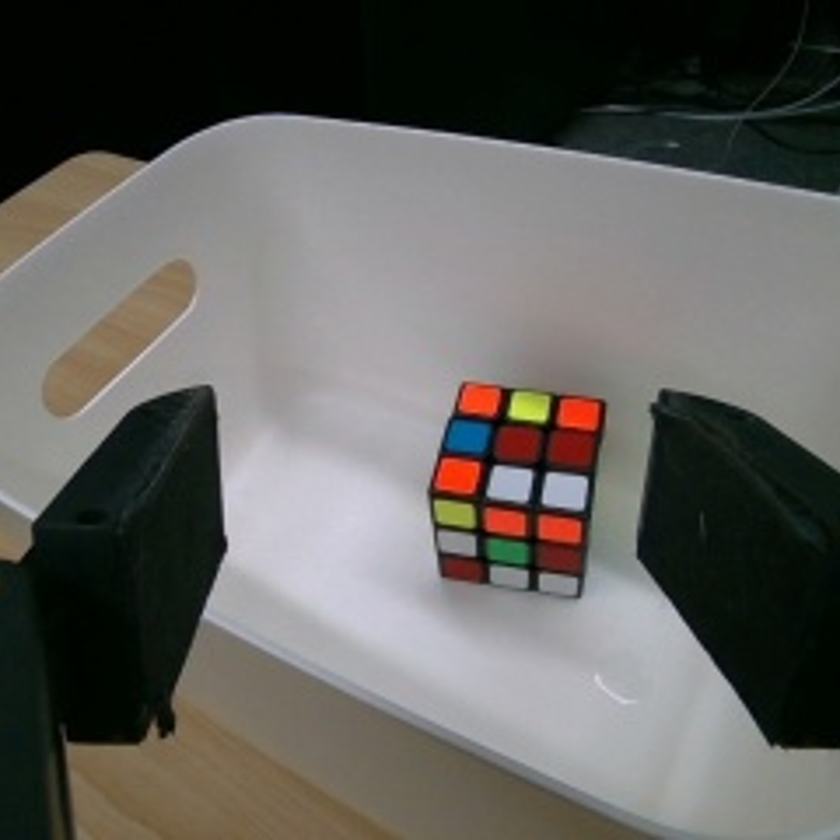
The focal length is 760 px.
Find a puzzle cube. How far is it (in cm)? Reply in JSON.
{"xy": [523, 435], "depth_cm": 27.8}
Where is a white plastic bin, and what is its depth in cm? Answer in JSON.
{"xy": [418, 260], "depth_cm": 30.4}
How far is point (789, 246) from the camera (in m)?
0.222
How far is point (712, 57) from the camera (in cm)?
179.1
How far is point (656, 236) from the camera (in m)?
0.245
